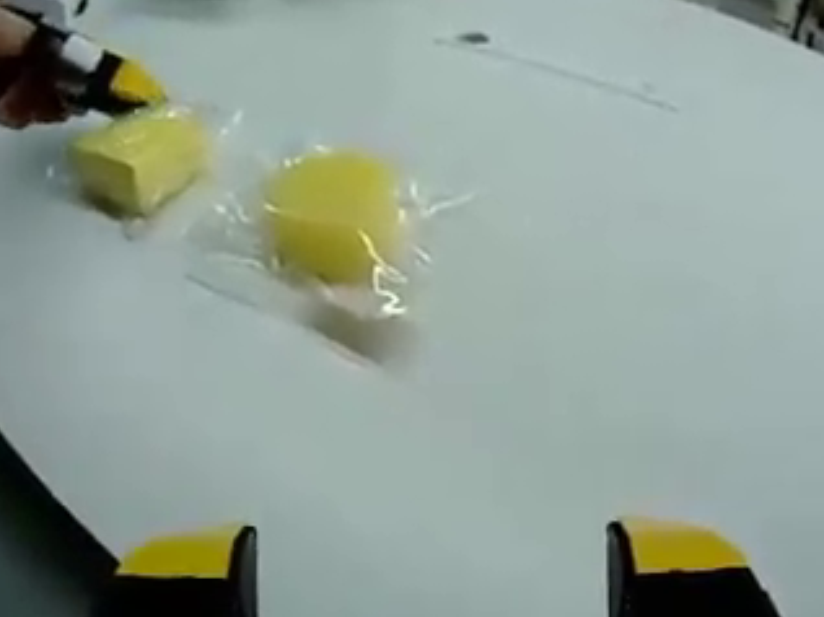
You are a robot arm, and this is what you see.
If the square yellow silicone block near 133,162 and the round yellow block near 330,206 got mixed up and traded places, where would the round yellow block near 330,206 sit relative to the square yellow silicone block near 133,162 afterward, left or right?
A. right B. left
B.
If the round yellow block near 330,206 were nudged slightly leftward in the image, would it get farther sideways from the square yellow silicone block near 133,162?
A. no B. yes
A.
